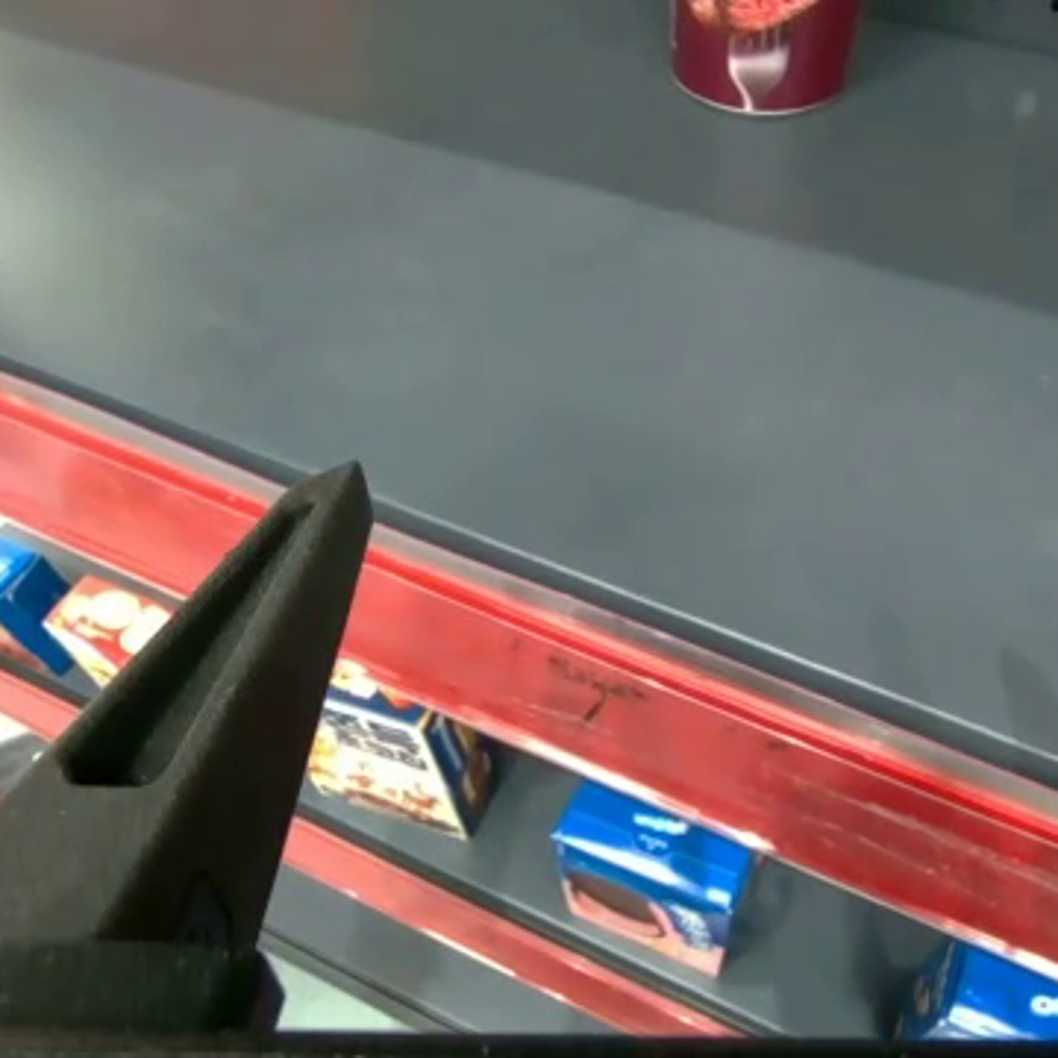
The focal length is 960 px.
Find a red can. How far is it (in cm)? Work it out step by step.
Pixel: (759, 48)
Endpoints: (674, 57), (847, 57)
Apparent size = 847 - 674 = 173 px
Real size ≈ 6.3 cm
Depth = focal length * real size / apparent size = 960 * 6.3 / 173 = 35.0 cm
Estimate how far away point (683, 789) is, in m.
0.25
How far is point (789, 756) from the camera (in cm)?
23.1
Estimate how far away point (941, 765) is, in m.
0.22
